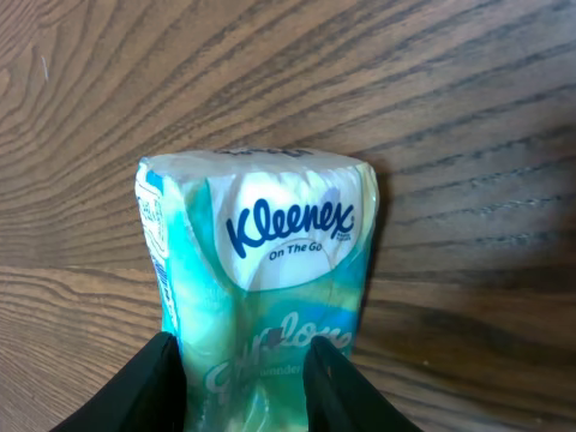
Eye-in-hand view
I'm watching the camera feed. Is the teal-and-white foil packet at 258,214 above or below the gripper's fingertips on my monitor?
above
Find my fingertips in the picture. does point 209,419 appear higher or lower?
lower
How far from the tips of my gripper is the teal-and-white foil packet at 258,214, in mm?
roughly 40 mm
